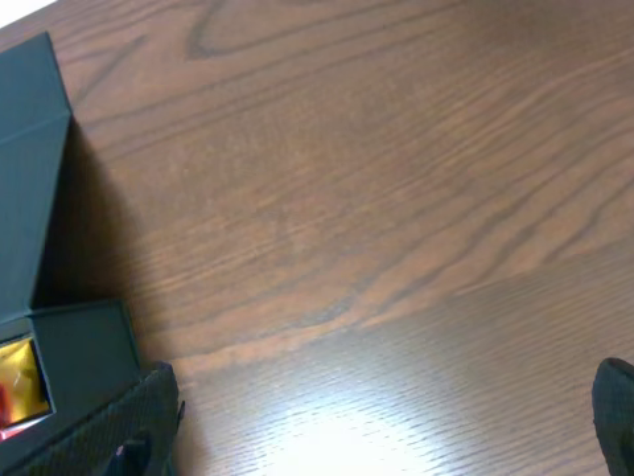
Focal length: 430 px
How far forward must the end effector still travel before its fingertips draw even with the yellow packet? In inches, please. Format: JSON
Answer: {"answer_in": 7.4}
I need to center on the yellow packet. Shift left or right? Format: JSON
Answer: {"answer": "left"}
